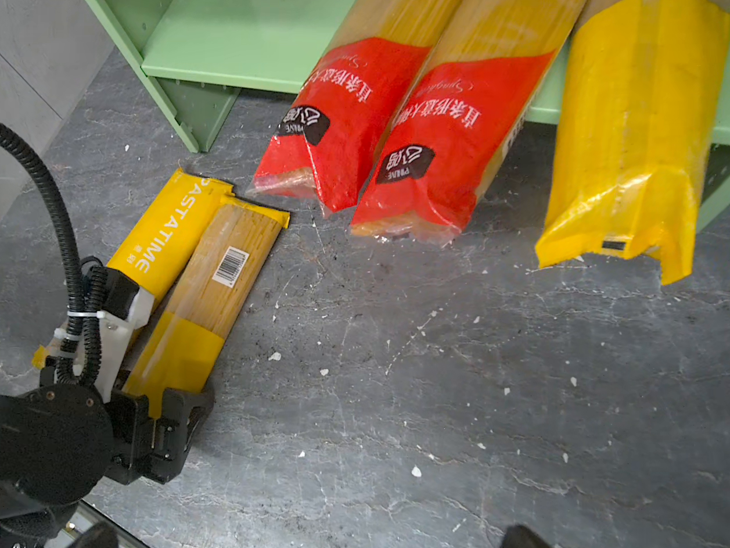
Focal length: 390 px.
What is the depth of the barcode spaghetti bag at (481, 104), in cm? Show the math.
Actual size ~ 6.6 cm
Edges: (424, 75), (520, 124)
Size in pixels = sqrt((520 - 424)**2 + (124 - 75)**2) = 108 px
Distance from the camera = focal length * actual size / size in pixels = 390 * 6.6 / 108 = 23.8 cm
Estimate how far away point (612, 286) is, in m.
0.329
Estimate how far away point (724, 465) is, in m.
0.273
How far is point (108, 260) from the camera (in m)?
0.485
